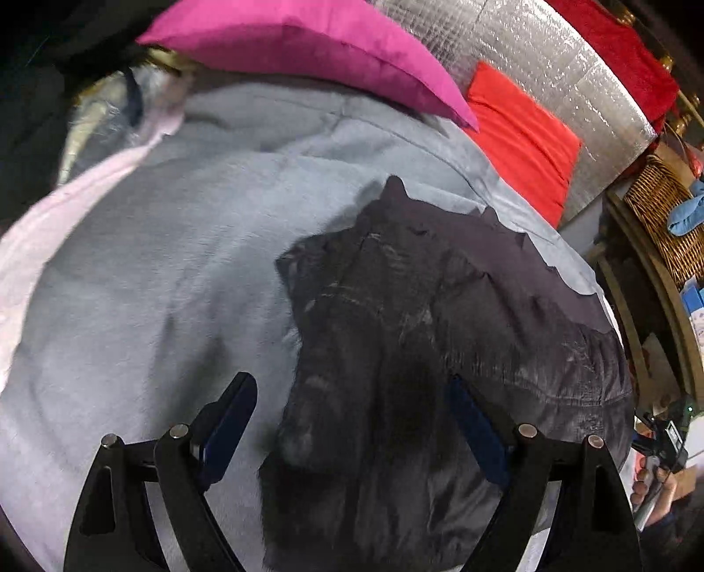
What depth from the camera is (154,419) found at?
0.104 meters

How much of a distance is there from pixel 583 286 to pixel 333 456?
631 mm

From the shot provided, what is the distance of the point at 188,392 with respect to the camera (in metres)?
0.117

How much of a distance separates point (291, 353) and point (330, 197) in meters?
0.144

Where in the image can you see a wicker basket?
(664,208)

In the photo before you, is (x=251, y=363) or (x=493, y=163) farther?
(x=493, y=163)

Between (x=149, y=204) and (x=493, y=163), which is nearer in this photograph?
(x=149, y=204)

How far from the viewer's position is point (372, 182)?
25.6 cm

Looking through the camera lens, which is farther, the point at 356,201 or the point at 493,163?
the point at 493,163

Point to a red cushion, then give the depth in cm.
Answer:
[522, 132], 48.0 cm

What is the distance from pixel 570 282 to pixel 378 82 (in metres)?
0.469

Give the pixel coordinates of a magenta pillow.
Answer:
(307, 52)

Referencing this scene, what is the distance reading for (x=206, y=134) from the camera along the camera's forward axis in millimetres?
231

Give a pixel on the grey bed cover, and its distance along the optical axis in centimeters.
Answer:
(167, 272), 14.6 centimeters

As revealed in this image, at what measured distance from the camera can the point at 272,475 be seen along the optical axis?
108mm

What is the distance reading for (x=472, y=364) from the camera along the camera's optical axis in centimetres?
16.3

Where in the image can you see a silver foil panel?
(568, 79)

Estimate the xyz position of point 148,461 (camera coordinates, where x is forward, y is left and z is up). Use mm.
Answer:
(52, 59, -47)

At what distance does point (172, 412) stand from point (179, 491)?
8.5cm

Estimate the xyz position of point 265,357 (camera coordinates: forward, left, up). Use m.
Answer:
(0.140, 0.045, -0.030)

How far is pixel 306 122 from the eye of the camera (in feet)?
0.838

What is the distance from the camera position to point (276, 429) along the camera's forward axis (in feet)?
0.404
